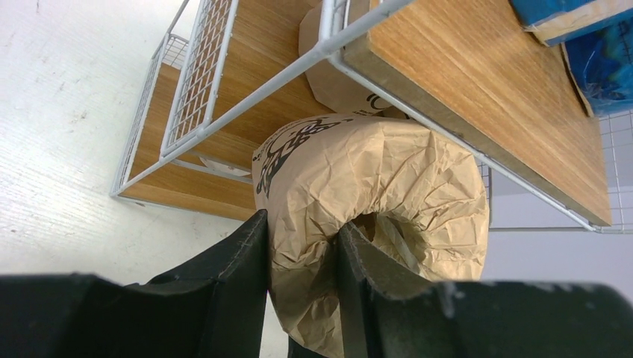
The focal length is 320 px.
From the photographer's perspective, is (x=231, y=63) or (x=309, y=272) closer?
(x=309, y=272)

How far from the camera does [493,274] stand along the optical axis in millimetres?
778

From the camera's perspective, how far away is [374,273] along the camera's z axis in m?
0.08

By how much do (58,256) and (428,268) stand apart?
0.41 metres

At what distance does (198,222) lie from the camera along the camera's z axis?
0.46 m

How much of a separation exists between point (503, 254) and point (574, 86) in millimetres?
665

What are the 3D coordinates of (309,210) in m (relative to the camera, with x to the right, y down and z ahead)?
(-0.002, 0.009, 0.110)

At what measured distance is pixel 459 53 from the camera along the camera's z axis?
0.383 ft

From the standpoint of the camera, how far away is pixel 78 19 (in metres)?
0.40

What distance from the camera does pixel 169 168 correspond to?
1.423ft

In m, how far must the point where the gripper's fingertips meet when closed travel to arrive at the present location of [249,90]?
0.14

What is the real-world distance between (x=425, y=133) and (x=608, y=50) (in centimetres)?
17.8

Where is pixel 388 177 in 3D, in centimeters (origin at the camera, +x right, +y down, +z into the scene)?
(2.7, -0.2, 11.9)

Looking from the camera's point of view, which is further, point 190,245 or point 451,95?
point 190,245

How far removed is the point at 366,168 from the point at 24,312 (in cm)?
9.7

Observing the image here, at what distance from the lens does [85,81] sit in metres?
0.40

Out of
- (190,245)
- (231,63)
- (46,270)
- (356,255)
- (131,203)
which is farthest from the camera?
(190,245)

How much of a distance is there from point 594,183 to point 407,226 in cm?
19.6

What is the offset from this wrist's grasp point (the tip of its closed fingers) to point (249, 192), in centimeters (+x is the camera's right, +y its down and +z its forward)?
(-9.6, -0.3, 35.5)

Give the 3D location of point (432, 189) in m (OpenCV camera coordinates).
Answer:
(0.045, 0.003, 0.124)

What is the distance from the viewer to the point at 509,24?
15.7 centimetres

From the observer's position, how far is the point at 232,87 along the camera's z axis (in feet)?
0.80

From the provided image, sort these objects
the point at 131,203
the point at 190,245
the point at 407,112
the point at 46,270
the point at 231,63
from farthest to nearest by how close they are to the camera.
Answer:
the point at 190,245 > the point at 131,203 > the point at 46,270 > the point at 231,63 > the point at 407,112

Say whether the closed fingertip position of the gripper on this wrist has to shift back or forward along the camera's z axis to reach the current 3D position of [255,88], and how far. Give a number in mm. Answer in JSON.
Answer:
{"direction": "forward", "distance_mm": 107}

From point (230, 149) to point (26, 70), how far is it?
31.4 centimetres

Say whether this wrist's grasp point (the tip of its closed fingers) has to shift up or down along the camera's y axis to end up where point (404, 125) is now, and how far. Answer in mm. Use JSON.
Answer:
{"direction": "up", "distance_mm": 38}

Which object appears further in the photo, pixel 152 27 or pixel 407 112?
pixel 152 27
